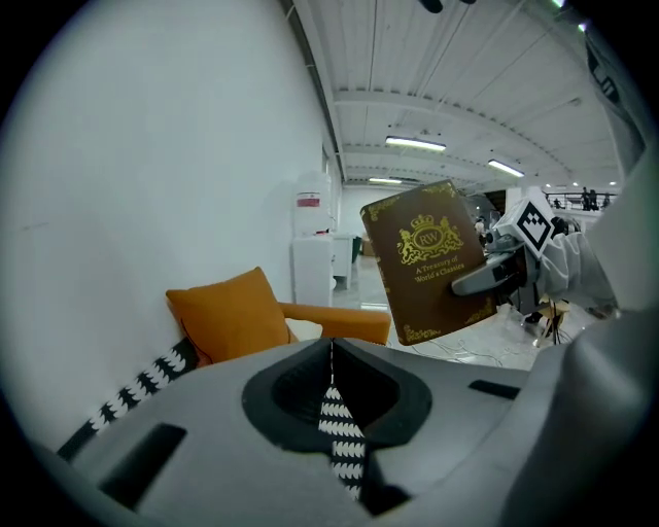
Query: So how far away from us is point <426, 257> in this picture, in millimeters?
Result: 188 millimeters
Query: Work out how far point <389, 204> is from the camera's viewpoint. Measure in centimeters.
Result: 20.7 centimeters
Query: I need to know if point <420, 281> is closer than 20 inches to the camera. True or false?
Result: True
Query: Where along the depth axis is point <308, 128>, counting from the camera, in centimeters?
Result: 135.2 centimeters
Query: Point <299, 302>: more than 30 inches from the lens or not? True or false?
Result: True
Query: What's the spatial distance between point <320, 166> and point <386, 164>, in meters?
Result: 3.180 meters
